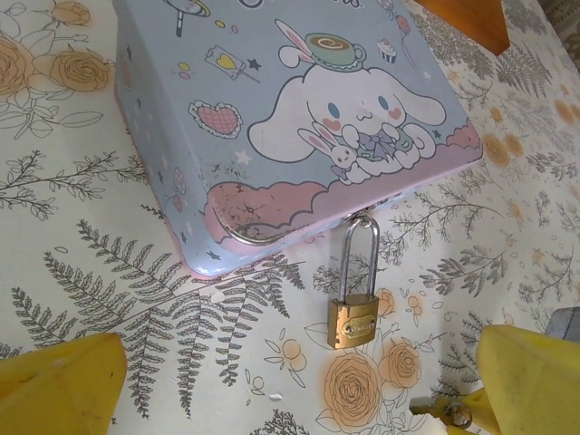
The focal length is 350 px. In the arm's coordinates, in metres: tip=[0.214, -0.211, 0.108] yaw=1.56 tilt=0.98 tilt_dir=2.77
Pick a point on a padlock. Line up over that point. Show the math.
Padlock: pixel (353, 319)
Where the gripper would land: (208, 364)
Error right in the picture ≈ 0.072 m
Error up in the picture ≈ 0.023 m
Picture right, in the arm's axes = (cos(yaw), sin(yaw)) = (cos(1.56), sin(1.56)) = (0.011, 1.000)
Picture up, in the arm's axes = (-sin(yaw), cos(yaw)) = (-1.000, 0.011)
Move = error right * picture right + error up * picture up = 0.072 * (0.011, 1.000) + 0.023 * (-1.000, 0.011) = (-0.022, 0.072) m
New position = tip + move = (0.214, -0.211) + (-0.022, 0.072) = (0.192, -0.139) m
Length of the move = sqrt((-0.022)^2 + 0.072^2) = 0.075 m
Lined up before the move (within 0.02 m)? 0.075 >= 0.02, so no
